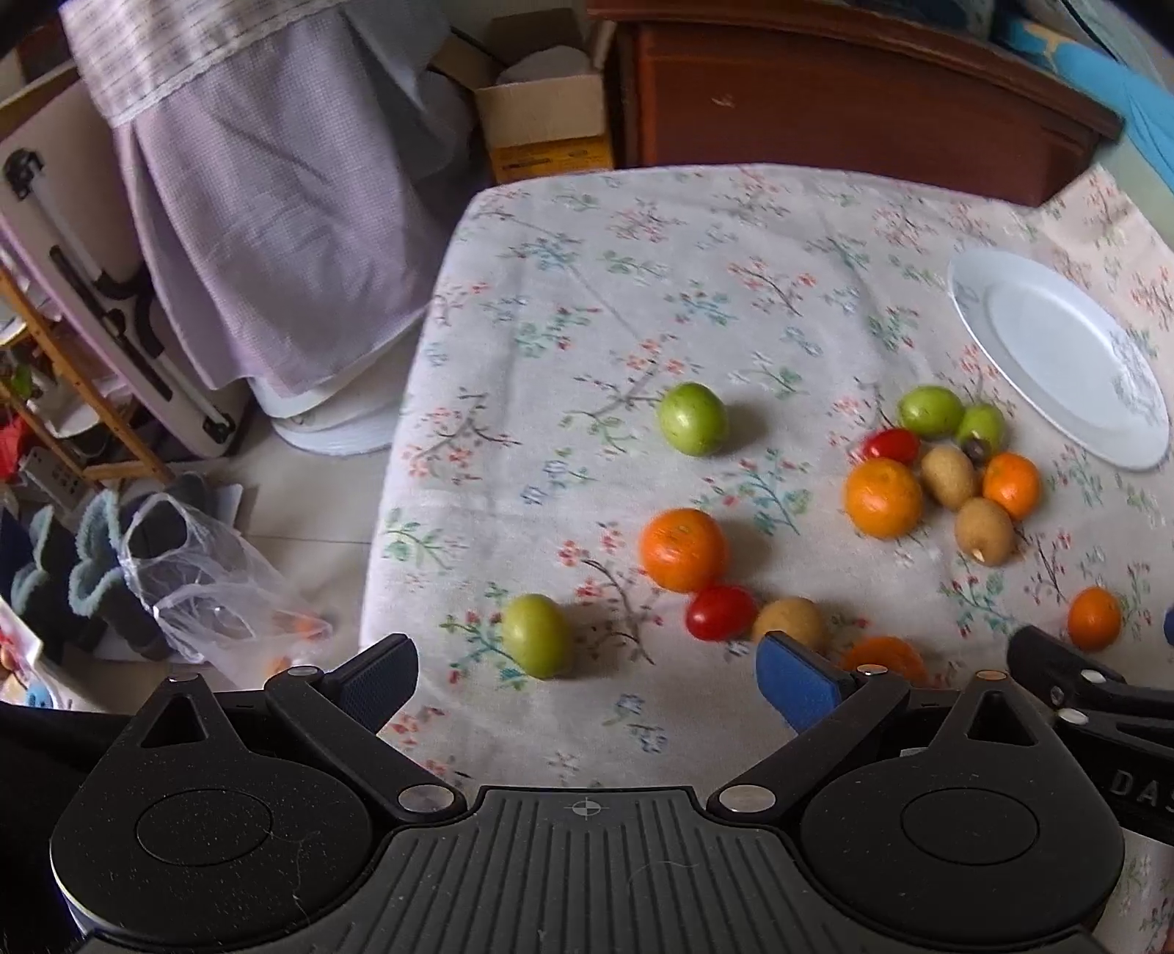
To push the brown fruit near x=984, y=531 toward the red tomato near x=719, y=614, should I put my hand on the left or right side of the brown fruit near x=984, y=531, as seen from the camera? right
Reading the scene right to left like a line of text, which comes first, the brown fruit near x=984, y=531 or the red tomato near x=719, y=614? the brown fruit
